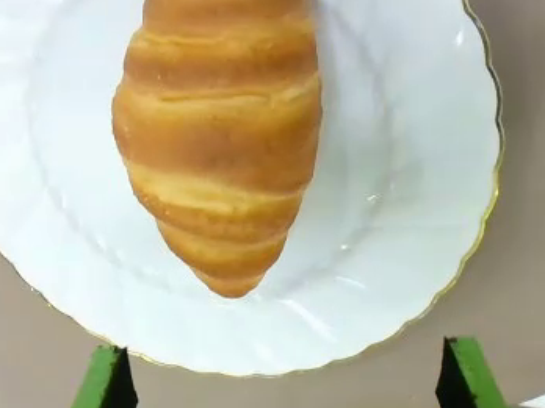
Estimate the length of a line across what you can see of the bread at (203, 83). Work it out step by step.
Actual size ≈ 6.3 cm
Opposite edges: (124, 62), (321, 116)
Size in the image = √((321 − 124)² + (116 − 62)²) = 204 px
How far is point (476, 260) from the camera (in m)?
0.221
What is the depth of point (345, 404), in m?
0.278
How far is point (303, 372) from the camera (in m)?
0.271
